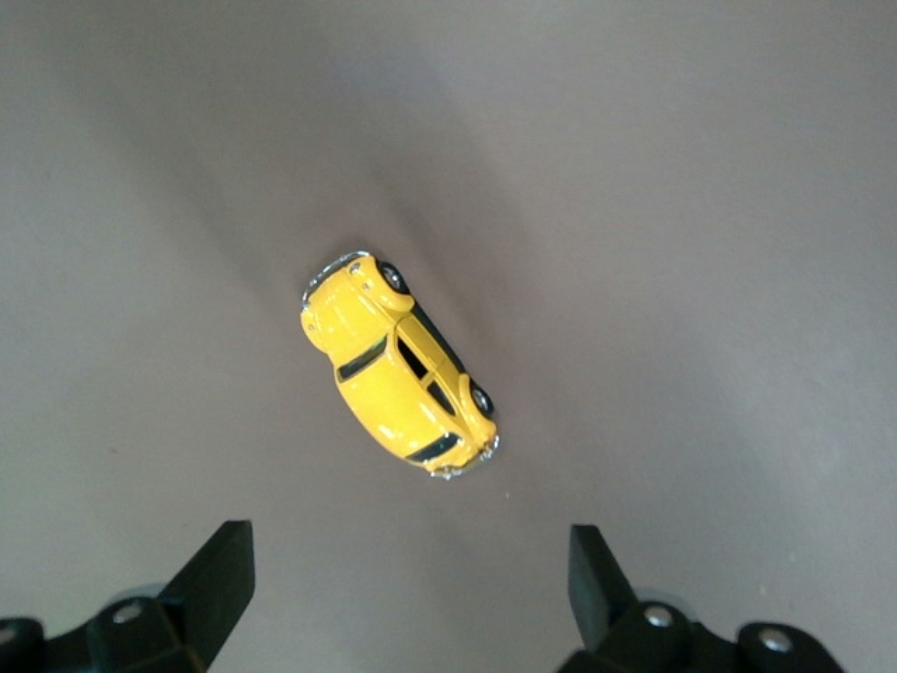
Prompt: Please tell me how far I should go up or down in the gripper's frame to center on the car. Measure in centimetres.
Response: up: 3.6

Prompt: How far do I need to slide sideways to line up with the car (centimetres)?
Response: left: 0.8

